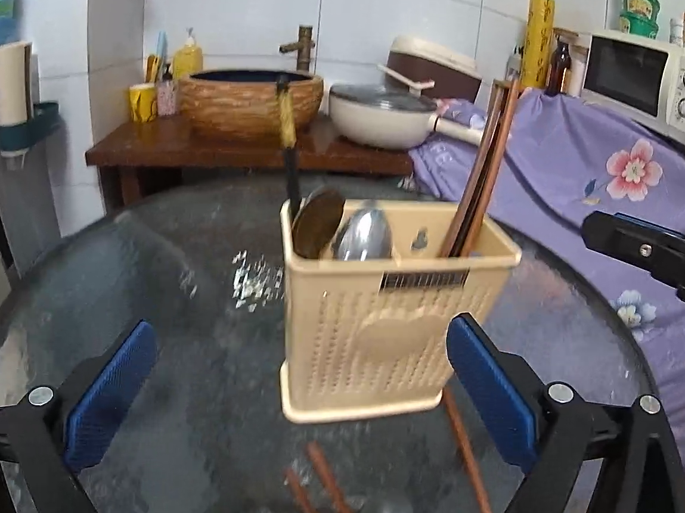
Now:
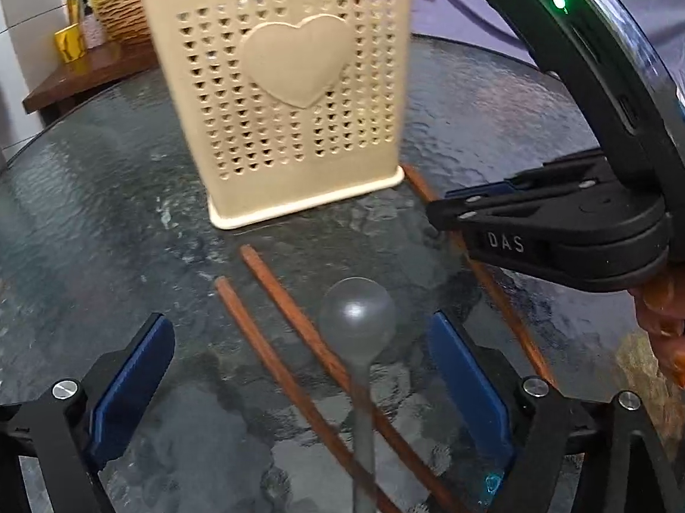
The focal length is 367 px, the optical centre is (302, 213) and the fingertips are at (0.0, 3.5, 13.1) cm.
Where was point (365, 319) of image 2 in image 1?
out of view
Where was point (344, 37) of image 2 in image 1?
[438, 326]
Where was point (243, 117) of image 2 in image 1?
[341, 360]
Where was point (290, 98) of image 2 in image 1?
[381, 355]
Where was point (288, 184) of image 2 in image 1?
[355, 398]
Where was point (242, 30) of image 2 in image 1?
[366, 313]
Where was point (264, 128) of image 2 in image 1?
[353, 367]
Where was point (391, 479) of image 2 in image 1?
out of view
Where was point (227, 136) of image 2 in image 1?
[324, 368]
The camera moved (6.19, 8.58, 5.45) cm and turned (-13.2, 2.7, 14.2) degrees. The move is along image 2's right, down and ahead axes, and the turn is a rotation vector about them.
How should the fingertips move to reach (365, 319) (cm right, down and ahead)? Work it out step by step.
Same point in image 1: out of view, so can't triangulate
Depth by eye ≈ 15.9 cm
Right of the camera ≈ 2.9 cm
Down from the camera ≈ 4.8 cm
Offset = (right, down, depth) − fingertips = (2.9, 4.8, 15.9) − (0.0, 3.5, 13.1) = (2.9, 1.3, 2.8) cm
Between the fingers? no
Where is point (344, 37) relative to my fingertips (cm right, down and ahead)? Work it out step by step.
Same point in image 1: (438, 326)
Lens distortion: too large to triangulate
Depth by eye ≈ 16.8 cm
Right of the camera ≈ 2.1 cm
Down from the camera ≈ -8.8 cm
Offset = (right, down, depth) − fingertips = (2.1, -8.8, 16.8) − (0.0, 3.5, 13.1) = (2.1, -12.3, 3.7) cm
Between the fingers? no
